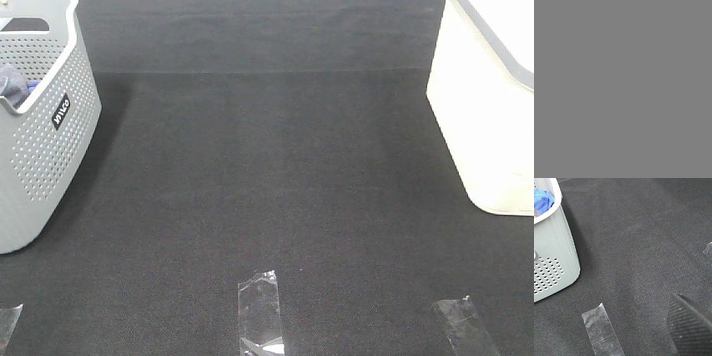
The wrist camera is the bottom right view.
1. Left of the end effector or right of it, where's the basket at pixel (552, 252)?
Left.
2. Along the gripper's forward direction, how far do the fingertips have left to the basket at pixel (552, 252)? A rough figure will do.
9 in.
